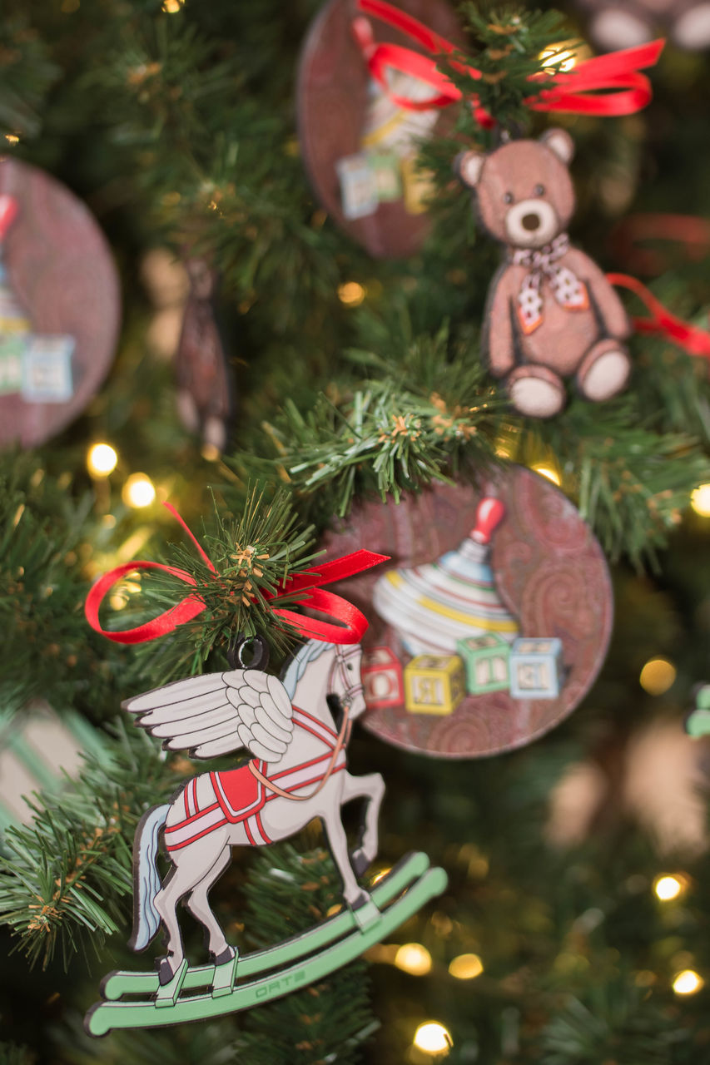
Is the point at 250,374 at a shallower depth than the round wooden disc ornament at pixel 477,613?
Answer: no
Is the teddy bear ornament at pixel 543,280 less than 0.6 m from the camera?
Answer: yes
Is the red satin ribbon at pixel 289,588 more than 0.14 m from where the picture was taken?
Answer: yes
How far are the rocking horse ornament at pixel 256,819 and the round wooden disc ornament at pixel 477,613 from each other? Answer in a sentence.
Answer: The 3D distance between the rocking horse ornament at pixel 256,819 and the round wooden disc ornament at pixel 477,613 comes to 0.089 m.
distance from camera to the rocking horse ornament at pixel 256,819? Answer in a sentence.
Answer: From the viewpoint of this photo, the rocking horse ornament at pixel 256,819 is 0.289 m away.
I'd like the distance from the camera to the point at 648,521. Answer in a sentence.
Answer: The z-distance from the camera to the point at 648,521 is 0.336 m.
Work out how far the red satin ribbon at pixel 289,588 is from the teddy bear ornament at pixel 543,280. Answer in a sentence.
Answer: The estimated distance from the teddy bear ornament at pixel 543,280 to the red satin ribbon at pixel 289,588 is 0.125 m.
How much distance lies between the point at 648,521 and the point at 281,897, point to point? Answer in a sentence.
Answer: A string stretched from the point at 648,521 to the point at 281,897 would measure 0.162 m.
